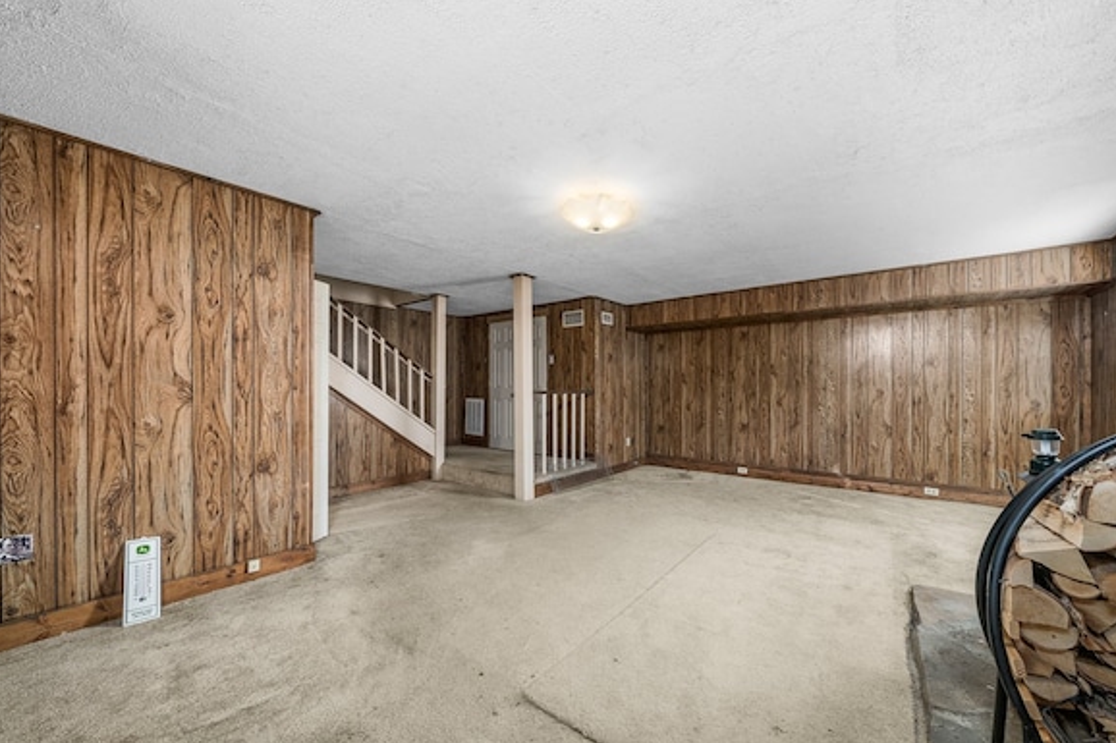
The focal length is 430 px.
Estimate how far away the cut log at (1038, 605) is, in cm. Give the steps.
Opposite edges: (1005, 605), (1069, 614)
Actual size ≈ 16.7 cm
Size in the image = sqrt((1069 - 1005)^2 + (614 - 605)^2) = 65 px
Distance = focal length * actual size / size in the image = 430 * 16.7 / 65 = 110.5 cm
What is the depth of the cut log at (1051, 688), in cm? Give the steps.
Opposite edges: (1028, 689), (1079, 690)
Actual size ≈ 13.2 cm
Size in the image = sqrt((1079 - 1028)^2 + (690 - 689)^2) = 51 px
Distance = focal length * actual size / size in the image = 430 * 13.2 / 51 = 111.3 cm
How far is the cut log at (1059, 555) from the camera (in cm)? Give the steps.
Opposite edges: (1017, 535), (1094, 583)
Actual size ≈ 23.5 cm
Size in the image = sqrt((1094 - 1017)^2 + (583 - 535)^2) = 91 px
Distance = focal length * actual size / size in the image = 430 * 23.5 / 91 = 111.0 cm
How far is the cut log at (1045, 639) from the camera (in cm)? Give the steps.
Opposite edges: (1020, 638), (1078, 643)
Actual size ≈ 15.0 cm
Size in the image = sqrt((1078 - 1020)^2 + (643 - 638)^2) = 58 px
Distance = focal length * actual size / size in the image = 430 * 15.0 / 58 = 111.2 cm
